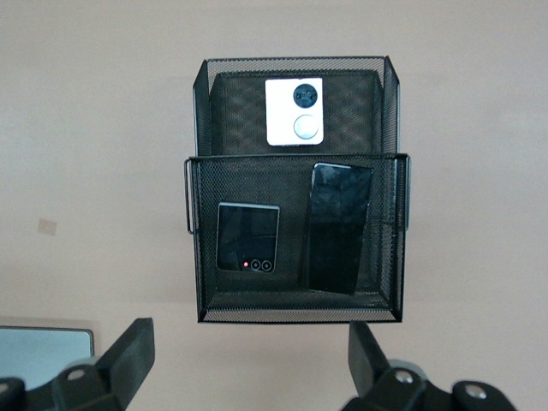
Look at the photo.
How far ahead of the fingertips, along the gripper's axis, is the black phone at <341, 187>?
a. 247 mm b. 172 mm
a. 247 mm
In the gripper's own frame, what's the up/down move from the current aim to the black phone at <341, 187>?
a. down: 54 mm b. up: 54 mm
b. up: 54 mm
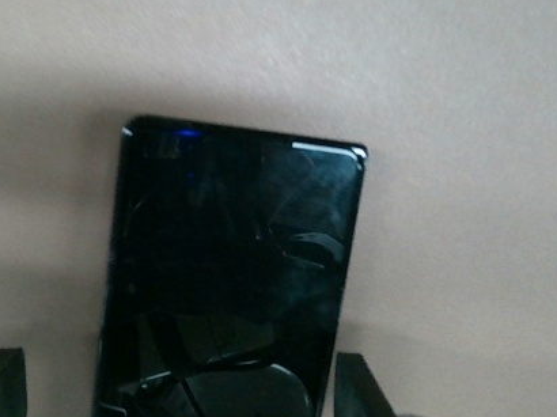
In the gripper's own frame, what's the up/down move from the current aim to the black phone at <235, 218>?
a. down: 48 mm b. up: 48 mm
b. up: 48 mm
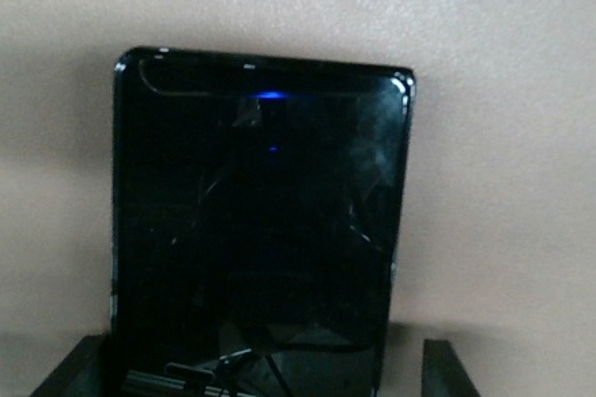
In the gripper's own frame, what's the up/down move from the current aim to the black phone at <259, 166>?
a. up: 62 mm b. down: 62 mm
a. up: 62 mm
